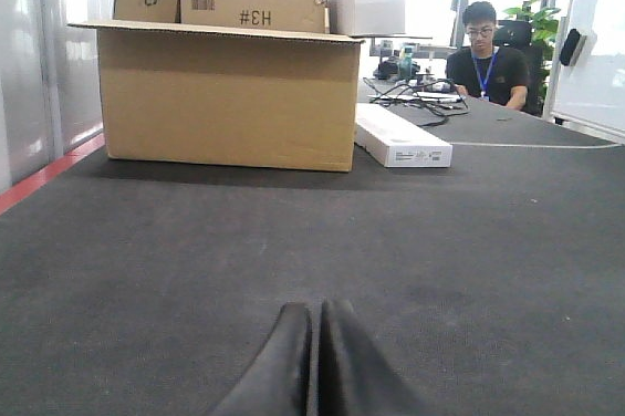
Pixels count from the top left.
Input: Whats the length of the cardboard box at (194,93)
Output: close to 0.448 metres
